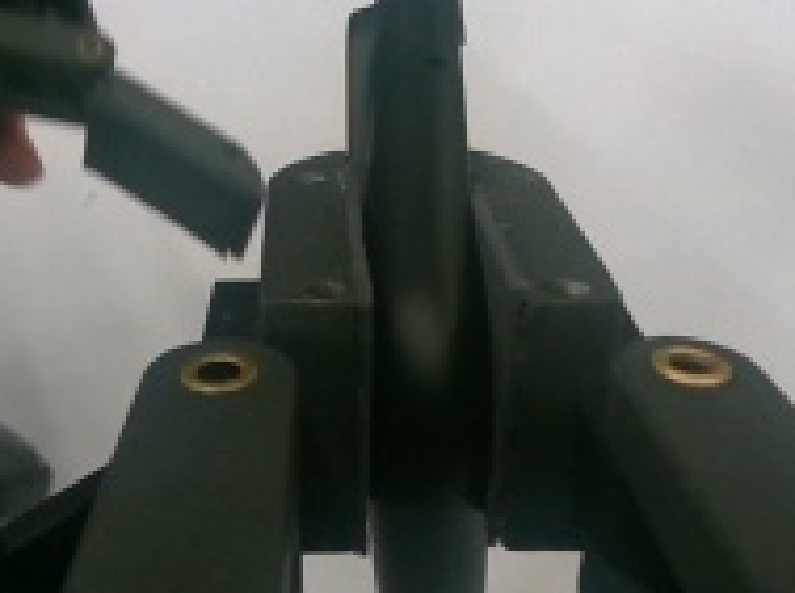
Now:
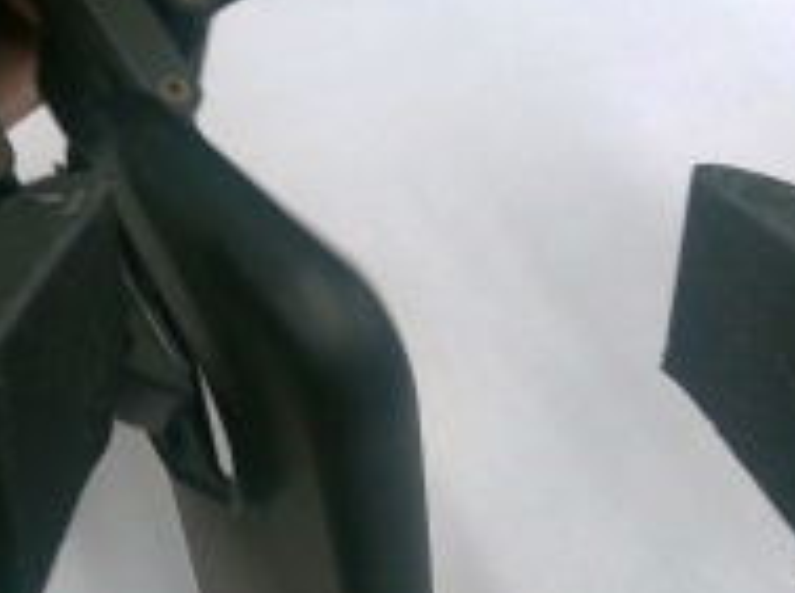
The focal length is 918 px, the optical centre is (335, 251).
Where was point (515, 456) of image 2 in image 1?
hidden
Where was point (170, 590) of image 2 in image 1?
hidden
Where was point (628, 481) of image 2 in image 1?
hidden
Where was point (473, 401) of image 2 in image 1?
hidden
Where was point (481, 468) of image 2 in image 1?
hidden
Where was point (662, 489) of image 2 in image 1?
hidden
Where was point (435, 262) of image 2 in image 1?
hidden
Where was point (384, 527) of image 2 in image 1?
moved
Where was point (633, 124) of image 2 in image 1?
[516, 24]
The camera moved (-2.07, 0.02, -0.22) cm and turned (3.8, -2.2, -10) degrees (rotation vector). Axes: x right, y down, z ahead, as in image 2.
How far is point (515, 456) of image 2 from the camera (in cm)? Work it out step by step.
Same point in image 1: hidden, so can't triangulate
Depth by eye ≈ 28.5 cm
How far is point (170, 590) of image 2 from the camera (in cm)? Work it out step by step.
Same point in image 1: hidden, so can't triangulate
Depth by eye ≈ 29.6 cm
